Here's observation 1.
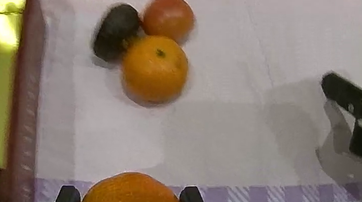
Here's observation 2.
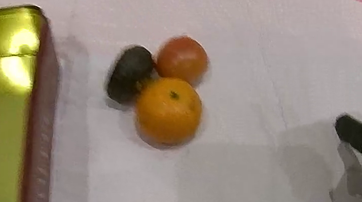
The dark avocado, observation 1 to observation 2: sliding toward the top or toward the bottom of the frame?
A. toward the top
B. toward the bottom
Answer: B.
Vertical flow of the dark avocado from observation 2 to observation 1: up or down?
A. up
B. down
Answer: A.
